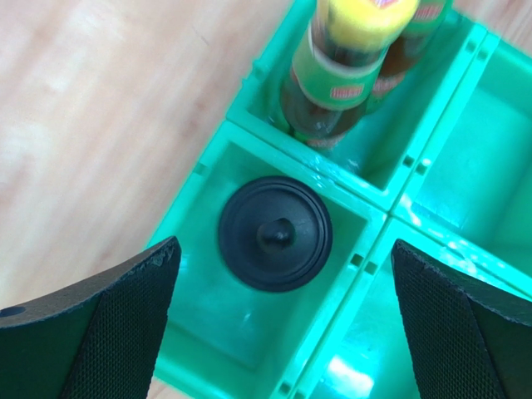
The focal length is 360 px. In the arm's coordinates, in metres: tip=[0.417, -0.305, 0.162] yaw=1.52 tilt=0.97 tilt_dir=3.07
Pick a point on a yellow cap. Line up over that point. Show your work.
Yellow cap: at (364, 22)
Spot straight below the gripper: (284, 246)
Gap right in the picture: about 0.023 m
Gap up in the picture: about 0.073 m
Picture right, in the arm's axes = (cos(yaw), sin(yaw)) = (cos(1.52), sin(1.52)) = (0.051, 0.999)
Picture up, in the arm's axes = (-sin(yaw), cos(yaw)) = (-0.999, 0.051)
Move = gap right * picture right + gap up * picture up = 0.023 * (0.051, 0.999) + 0.073 * (-0.999, 0.051) = (-0.072, 0.027) m
Goal = tip + move = (0.417, -0.305) + (-0.072, 0.027) = (0.345, -0.278) m
Distance to move = sqrt((-0.072)^2 + 0.027^2) = 0.077 m
Lined up to begin with (within 0.02 m)? 0.077 >= 0.02, so no
